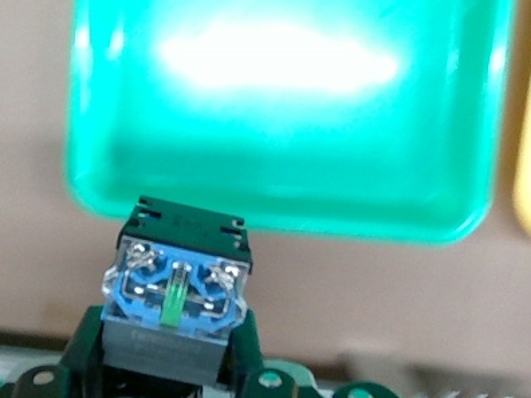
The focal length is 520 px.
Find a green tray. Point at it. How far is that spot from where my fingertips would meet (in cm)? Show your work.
Where the fingertips would meet: pixel (172, 339), depth ≈ 16.4 cm
Green tray: pixel (262, 82), depth ≈ 32.7 cm
Forward = object depth - fingertip depth = 32.7 - 16.4 = 16.3 cm
Right of the fingertips ≈ 4.5 cm
Down from the fingertips ≈ -10.3 cm
Distance = √(forward² + right² + down²) = √(16.3² + 4.5² + (-10.3)²) = 19.8 cm
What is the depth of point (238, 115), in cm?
32.9
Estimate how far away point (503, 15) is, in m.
0.293
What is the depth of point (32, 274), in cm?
34.6
